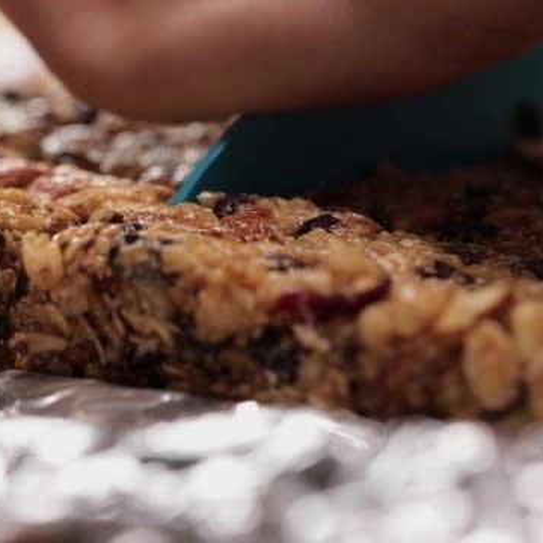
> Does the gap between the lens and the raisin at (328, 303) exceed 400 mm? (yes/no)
No.
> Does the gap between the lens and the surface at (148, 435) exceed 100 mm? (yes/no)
Yes.
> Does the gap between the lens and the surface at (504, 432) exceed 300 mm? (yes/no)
No.
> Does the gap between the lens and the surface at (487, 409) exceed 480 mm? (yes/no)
No.
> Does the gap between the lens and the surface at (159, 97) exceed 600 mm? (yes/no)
No.
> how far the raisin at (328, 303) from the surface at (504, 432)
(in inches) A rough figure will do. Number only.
1
